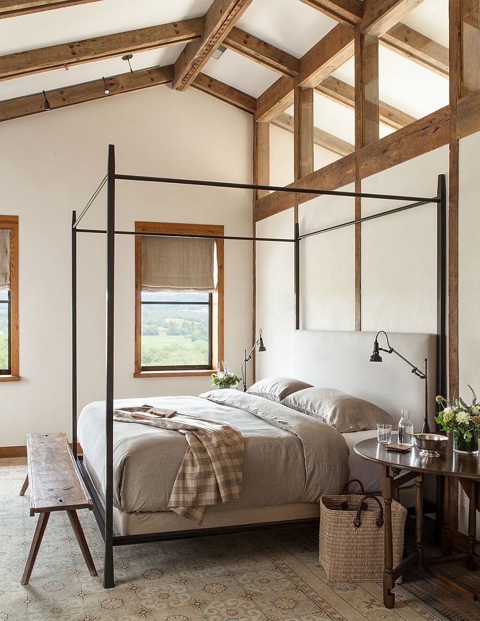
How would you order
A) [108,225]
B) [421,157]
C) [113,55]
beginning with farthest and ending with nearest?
[113,55], [421,157], [108,225]

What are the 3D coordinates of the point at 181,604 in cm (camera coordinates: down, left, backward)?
(142, 29, -290)

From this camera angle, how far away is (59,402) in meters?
6.09

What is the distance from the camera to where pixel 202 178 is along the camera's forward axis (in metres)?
6.60

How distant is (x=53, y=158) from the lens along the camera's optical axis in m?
6.10

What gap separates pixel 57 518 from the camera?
13.7 ft

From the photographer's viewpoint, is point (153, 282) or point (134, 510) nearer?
point (134, 510)

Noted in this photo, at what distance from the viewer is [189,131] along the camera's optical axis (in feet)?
21.5

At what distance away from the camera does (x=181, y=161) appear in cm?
651

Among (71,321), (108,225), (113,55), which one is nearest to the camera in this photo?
(108,225)

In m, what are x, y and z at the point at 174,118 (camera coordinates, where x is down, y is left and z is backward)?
(-2.09, 0.71, -6.50)

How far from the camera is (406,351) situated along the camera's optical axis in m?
3.93

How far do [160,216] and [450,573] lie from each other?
447 centimetres

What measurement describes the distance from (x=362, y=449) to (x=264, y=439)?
24.2 inches

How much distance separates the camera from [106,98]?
20.5ft

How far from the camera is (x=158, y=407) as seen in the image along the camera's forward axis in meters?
4.43

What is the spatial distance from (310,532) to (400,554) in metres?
0.83

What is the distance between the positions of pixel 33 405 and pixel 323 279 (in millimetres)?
3151

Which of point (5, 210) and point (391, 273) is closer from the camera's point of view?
point (391, 273)

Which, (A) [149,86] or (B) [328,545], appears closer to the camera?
(B) [328,545]

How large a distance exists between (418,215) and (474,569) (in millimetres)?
2167

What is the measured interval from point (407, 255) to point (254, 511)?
1976 millimetres

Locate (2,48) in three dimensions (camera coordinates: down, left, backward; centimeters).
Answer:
(-208, 188, -475)
